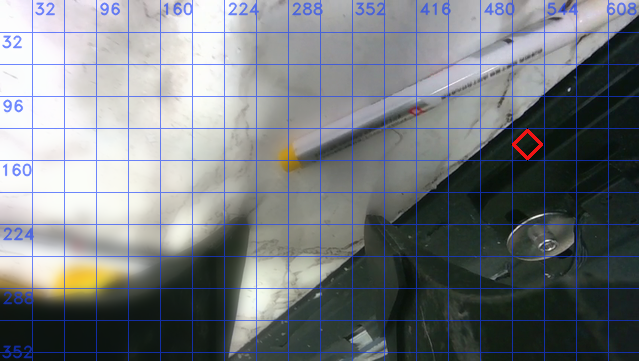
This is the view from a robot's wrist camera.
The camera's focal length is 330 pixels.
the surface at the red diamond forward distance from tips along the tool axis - 0.9 centimetres
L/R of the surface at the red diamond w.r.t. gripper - right
